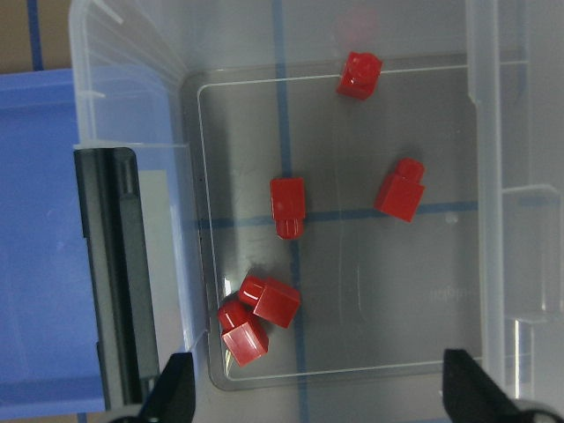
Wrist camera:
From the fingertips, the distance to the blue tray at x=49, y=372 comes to 0.397 m.
